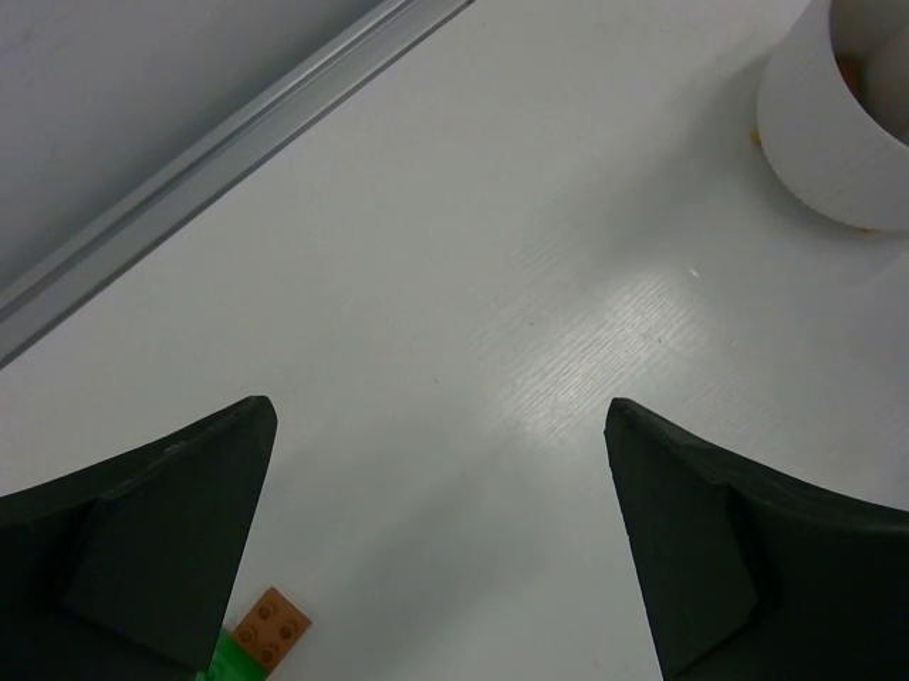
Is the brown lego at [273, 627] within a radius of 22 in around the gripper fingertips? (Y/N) Y
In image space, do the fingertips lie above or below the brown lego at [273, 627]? Above
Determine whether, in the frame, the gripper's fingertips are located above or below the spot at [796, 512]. Above
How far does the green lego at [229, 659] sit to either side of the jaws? 4.6 in left
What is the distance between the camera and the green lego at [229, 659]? Around 11.5 in
